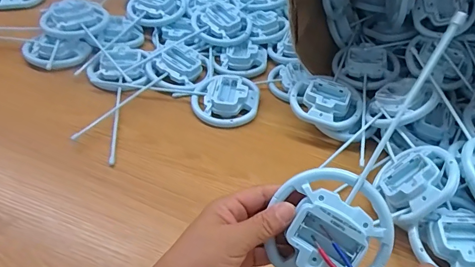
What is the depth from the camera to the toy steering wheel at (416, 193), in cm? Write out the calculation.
Edge pixels: (387, 204), (452, 155)
True size parallel to the image plane ≈ 9.5 cm
Apparent size = √((452 - 387)² + (204 - 155)²) = 81 px
Focal length ≈ 380 px
Depth = focal length · true size / apparent size = 380 · 9.5 / 81 = 44.6 cm
